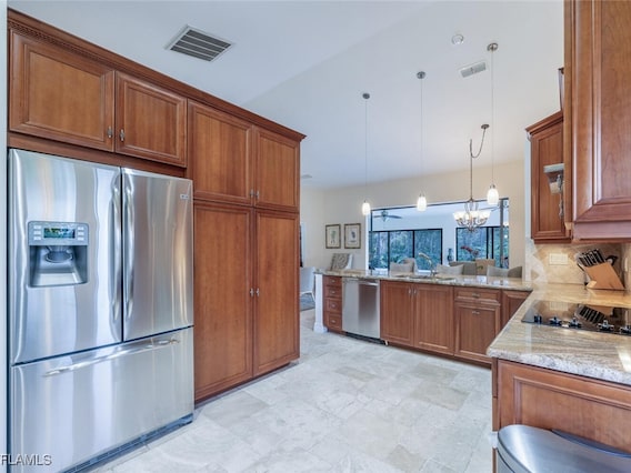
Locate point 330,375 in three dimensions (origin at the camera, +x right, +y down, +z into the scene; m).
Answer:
(0.16, 1.38, 2.98)

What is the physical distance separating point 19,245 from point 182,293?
0.88 metres

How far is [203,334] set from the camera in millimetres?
2418

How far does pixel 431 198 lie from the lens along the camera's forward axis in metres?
6.97

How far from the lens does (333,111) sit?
4433 millimetres

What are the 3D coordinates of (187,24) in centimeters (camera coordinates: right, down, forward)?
(-104, -173, 251)

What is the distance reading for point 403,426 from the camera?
6.98 feet

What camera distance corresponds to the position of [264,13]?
2.39 metres

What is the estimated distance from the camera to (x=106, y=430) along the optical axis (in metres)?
1.83

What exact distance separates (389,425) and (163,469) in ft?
4.77

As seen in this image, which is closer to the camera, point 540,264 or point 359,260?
point 540,264

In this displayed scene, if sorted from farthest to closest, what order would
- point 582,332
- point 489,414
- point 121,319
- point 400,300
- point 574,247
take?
point 400,300, point 574,247, point 489,414, point 121,319, point 582,332

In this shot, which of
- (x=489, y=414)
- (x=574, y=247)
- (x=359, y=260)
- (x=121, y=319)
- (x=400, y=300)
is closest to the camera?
(x=121, y=319)

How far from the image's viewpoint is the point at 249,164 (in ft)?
8.95

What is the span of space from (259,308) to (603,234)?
8.17ft

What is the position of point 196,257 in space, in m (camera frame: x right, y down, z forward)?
(-0.91, 0.16, 2.37)

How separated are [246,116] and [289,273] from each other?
1545mm

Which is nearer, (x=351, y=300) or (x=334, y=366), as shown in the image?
(x=334, y=366)

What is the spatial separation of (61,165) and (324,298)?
3.43 meters

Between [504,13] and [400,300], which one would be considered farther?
[400,300]

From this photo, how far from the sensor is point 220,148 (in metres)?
2.52

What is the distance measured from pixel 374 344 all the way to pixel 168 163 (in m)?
3.14

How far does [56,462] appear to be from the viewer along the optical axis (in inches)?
65.9
